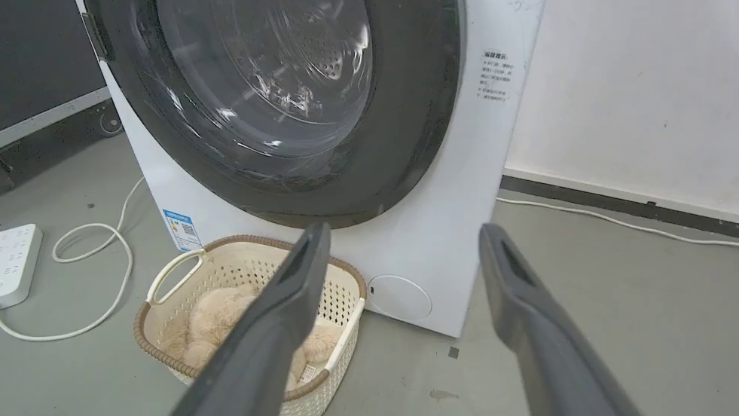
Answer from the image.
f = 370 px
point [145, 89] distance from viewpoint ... 20.5 inches
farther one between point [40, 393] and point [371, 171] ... Point [40, 393]
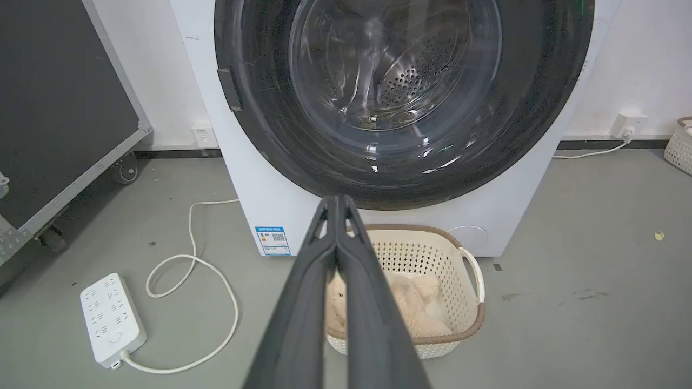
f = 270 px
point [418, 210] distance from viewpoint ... 22.1 inches
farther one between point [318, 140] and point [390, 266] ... Point [390, 266]
